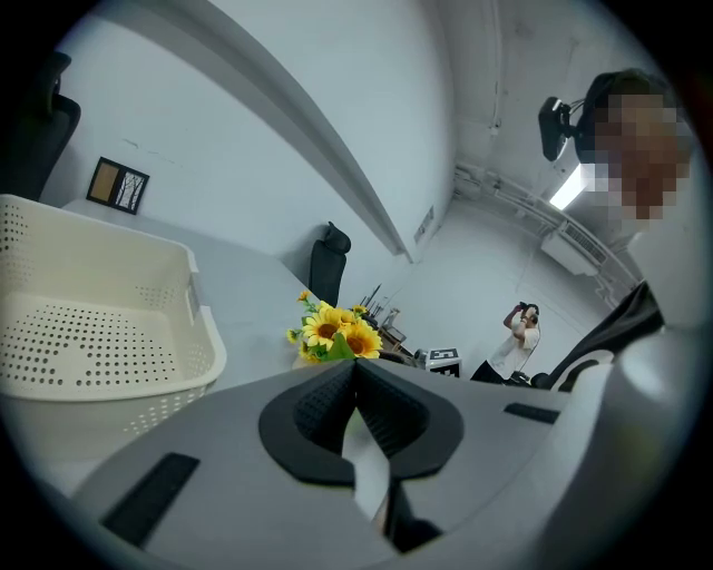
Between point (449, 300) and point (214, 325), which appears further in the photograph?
point (449, 300)

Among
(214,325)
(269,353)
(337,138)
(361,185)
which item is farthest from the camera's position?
(361,185)

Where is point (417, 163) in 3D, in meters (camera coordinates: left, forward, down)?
(-0.550, 1.285, -1.064)

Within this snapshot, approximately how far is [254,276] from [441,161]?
2.272 meters

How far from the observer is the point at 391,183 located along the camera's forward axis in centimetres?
117.5

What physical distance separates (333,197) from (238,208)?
59.8 centimetres

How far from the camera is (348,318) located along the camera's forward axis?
0.311 metres

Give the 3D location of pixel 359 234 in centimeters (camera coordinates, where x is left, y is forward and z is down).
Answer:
(-2.9, 148.5, -42.3)

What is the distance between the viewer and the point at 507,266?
230.3cm

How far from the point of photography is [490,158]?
157.2 cm

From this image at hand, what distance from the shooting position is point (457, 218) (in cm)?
279.8

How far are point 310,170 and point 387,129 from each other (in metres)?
0.560

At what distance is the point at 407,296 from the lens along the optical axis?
2.894 meters

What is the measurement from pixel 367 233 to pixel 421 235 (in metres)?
1.254

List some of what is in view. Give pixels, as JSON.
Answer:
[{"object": "basket", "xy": [100, 262]}, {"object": "person", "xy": [524, 333]}]

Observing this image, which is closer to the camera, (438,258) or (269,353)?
(269,353)

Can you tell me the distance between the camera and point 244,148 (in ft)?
1.689

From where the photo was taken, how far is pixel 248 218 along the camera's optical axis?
716 mm
